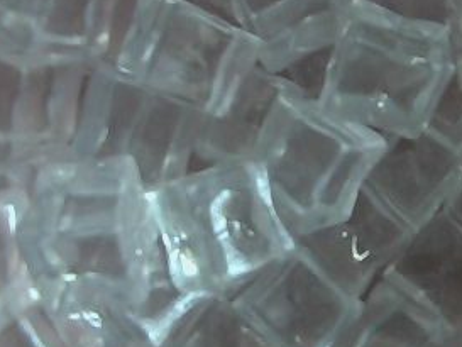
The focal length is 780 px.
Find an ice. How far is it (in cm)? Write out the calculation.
Location: (390, 68)
Edges: (334, 52), (443, 88)
Size in pixels = √((443 − 334)² + (88 − 52)²) = 115 px
True size ≈ 2.7 cm
Depth = focal length × true size ÷ size in pixels = 780 × 2.7 ÷ 115 = 18.3 cm
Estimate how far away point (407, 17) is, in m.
0.182
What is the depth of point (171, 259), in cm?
16.4
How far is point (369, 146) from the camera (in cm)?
17.7
